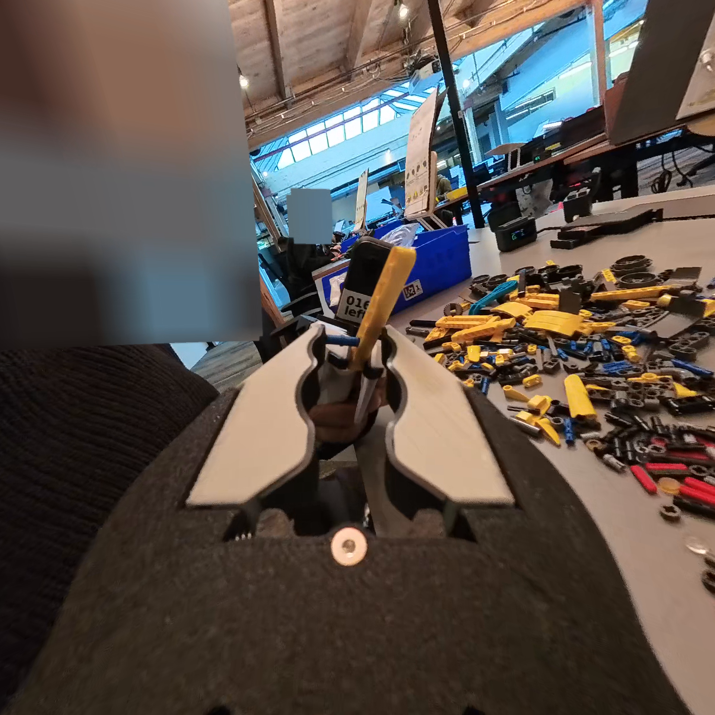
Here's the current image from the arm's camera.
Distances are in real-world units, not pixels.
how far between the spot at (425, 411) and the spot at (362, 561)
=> It's about 44 millimetres.
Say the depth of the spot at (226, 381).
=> Looks like 3015 millimetres.
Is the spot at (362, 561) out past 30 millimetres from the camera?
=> Yes
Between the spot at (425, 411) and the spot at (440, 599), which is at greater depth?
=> Probably the spot at (425, 411).
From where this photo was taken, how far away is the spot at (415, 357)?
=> I'd estimate 110 millimetres.
